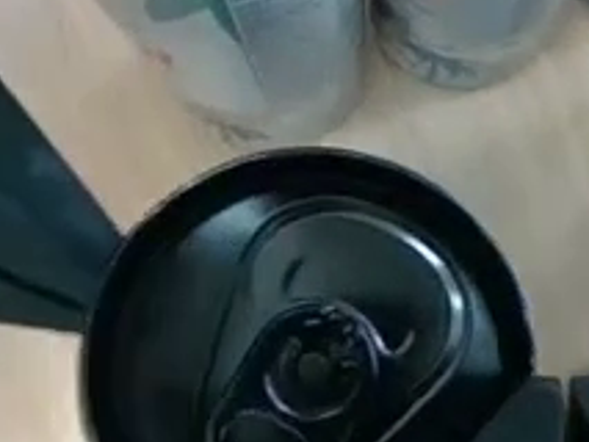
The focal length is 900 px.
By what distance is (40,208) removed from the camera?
0.128m

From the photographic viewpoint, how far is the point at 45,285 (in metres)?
0.130

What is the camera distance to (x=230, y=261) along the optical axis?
116mm

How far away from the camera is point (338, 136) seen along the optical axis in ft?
0.887

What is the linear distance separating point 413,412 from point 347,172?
3.1 centimetres

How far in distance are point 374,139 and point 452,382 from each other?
167 mm

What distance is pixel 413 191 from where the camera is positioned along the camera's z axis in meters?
0.113

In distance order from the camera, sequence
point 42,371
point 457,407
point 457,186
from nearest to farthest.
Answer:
point 457,407 → point 457,186 → point 42,371

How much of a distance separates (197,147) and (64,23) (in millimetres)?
61

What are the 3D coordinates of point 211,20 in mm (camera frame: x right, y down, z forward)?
(-13, -34, 163)

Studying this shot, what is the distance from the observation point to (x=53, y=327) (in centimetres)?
13.4

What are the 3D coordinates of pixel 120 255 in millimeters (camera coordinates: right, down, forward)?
(-20, 4, 114)

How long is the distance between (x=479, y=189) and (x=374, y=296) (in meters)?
0.160

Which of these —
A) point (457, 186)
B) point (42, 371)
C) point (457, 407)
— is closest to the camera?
point (457, 407)

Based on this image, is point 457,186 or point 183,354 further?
point 457,186

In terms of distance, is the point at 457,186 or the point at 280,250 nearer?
the point at 280,250

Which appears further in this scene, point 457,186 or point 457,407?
point 457,186

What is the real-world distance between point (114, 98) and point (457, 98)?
0.121 meters

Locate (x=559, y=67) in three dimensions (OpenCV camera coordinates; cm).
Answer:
(8.1, -4.7, 26.7)

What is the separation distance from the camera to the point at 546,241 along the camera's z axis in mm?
261

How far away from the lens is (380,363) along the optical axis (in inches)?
4.34

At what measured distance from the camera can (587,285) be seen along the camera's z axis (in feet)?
0.845
